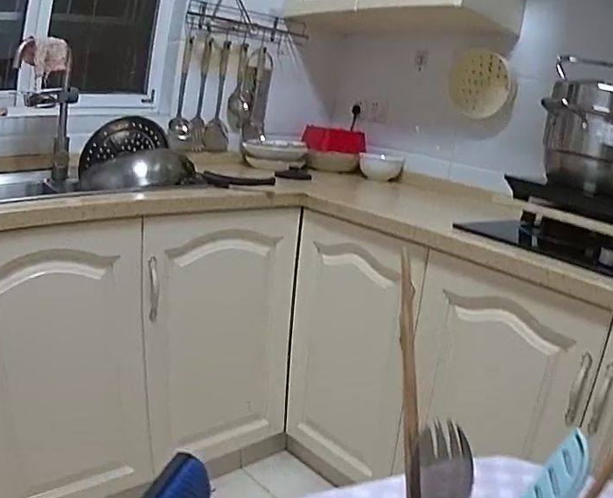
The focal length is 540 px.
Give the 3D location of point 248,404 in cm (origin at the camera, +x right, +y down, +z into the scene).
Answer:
(-16.7, 41.8, 142.6)

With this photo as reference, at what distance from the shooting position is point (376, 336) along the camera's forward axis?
1.210 metres

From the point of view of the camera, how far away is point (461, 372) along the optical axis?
3.394ft

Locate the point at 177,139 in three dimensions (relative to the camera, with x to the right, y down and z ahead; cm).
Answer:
(-42.4, -35.5, 169.4)

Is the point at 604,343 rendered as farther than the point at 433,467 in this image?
Yes

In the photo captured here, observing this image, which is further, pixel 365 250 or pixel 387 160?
pixel 387 160

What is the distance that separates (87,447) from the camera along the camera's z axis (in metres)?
1.116

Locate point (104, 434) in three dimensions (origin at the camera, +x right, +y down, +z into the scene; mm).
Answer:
(-487, 409, 1142)

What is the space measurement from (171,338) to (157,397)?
0.149 metres

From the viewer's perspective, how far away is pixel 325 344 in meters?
1.346

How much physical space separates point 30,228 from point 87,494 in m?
0.640

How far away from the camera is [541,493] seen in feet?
0.669

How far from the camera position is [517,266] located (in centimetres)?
91.1

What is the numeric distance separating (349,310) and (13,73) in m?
1.215

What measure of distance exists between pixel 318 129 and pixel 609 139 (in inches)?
43.39

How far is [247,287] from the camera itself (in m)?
1.317

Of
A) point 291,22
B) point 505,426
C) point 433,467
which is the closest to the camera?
point 433,467

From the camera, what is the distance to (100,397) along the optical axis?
43.97 inches

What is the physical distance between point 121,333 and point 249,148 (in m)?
0.852

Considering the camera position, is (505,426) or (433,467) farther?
(505,426)

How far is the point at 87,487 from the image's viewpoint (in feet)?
3.706

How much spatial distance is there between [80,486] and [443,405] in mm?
875

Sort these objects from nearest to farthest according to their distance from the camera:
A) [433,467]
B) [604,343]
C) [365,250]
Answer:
1. [433,467]
2. [604,343]
3. [365,250]
